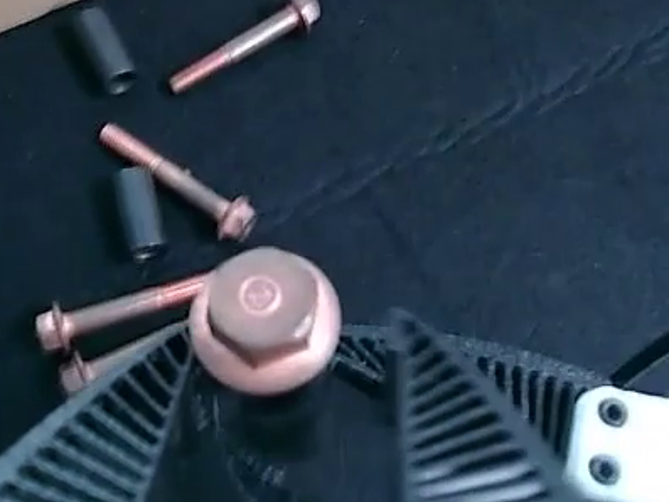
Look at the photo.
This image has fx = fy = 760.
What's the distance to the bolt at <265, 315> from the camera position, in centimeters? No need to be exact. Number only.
11
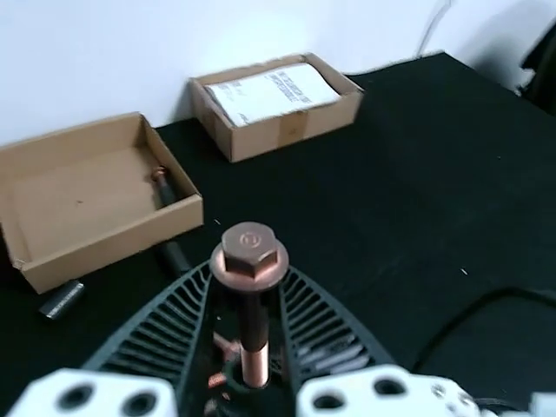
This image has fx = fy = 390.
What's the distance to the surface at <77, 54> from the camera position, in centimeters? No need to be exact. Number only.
30
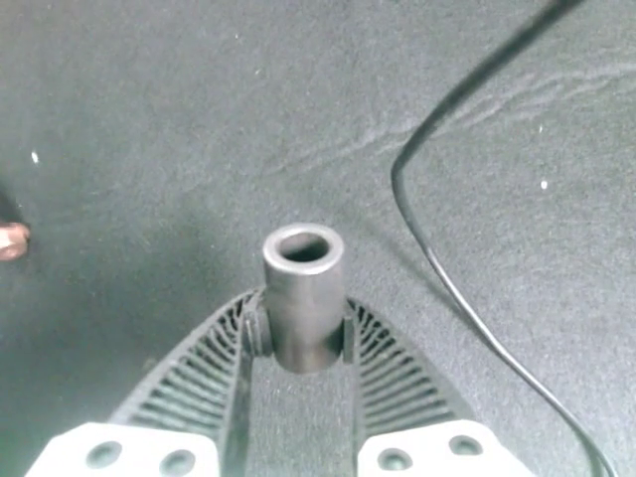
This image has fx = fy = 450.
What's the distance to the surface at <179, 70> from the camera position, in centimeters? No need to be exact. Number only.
23
